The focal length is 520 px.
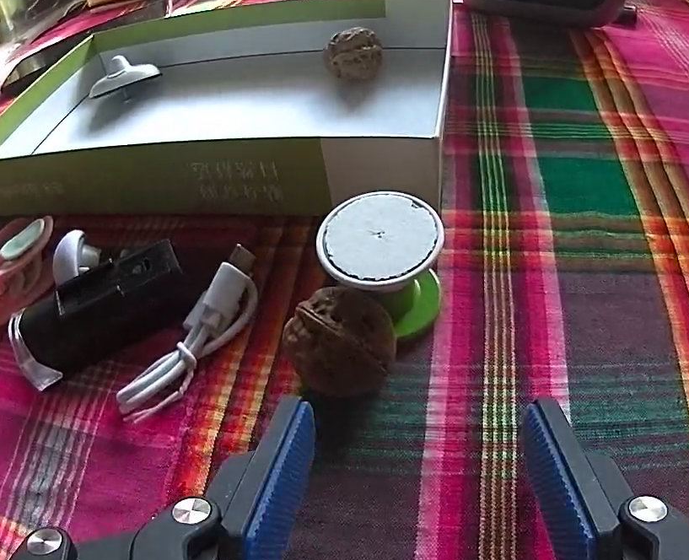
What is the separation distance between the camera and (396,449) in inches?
5.05

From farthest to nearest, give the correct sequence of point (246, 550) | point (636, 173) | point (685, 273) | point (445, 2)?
point (445, 2)
point (636, 173)
point (685, 273)
point (246, 550)

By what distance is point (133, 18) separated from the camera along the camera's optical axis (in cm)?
38.0

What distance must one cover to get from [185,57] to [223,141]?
17.3 centimetres

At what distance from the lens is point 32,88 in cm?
25.2

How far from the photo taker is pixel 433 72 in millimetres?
248

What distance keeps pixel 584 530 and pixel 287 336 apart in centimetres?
8.8

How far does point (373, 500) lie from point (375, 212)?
7.6 cm

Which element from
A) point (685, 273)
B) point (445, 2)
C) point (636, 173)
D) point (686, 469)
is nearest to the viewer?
point (686, 469)

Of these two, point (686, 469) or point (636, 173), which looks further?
point (636, 173)

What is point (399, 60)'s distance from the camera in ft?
0.858

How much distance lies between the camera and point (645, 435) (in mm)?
117

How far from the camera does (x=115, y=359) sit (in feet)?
0.526

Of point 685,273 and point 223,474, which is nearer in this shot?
point 223,474

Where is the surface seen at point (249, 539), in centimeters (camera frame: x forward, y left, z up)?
(7.5, 1.6, -4.1)

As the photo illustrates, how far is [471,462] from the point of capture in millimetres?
123

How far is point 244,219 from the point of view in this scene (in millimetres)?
194

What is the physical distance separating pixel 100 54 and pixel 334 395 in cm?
30.1

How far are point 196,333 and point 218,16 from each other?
0.700 ft

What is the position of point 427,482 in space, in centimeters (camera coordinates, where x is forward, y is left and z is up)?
(12.1, -2.0, -5.1)

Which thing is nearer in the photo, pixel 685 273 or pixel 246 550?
pixel 246 550

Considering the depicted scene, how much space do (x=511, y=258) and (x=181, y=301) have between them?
108mm

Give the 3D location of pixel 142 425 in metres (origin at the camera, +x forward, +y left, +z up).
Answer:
(0.143, 0.061, -0.043)
